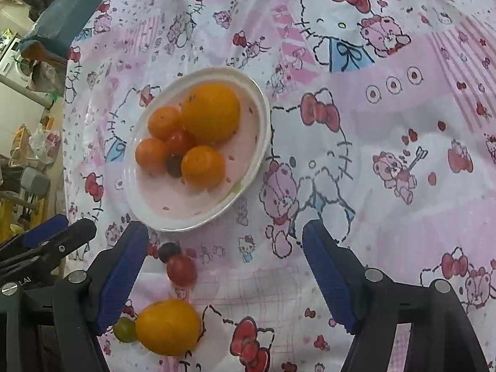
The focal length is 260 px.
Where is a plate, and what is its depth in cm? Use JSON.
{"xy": [166, 204], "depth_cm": 28.1}
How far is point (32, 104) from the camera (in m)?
2.095
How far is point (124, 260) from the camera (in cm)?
8.3
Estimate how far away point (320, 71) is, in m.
0.220
